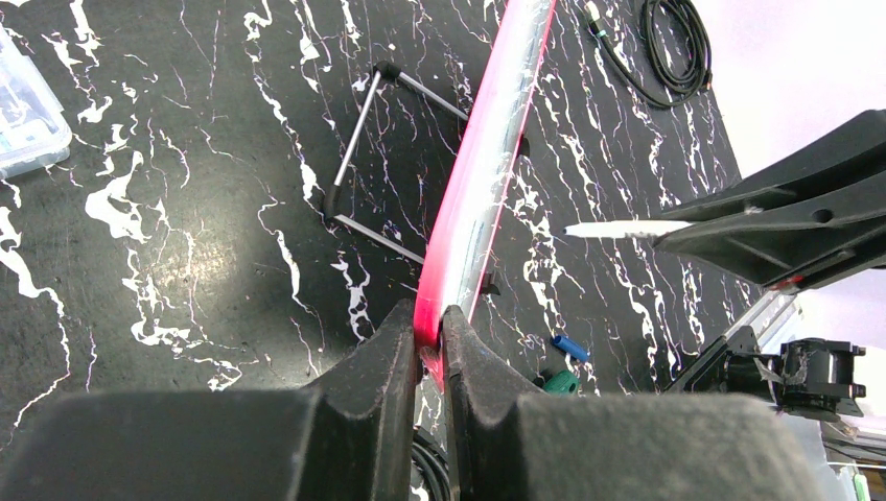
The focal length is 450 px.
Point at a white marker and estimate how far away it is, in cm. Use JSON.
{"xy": [613, 229], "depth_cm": 26.7}
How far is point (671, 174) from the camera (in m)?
0.627
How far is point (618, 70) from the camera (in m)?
0.594
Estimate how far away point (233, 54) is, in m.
0.327
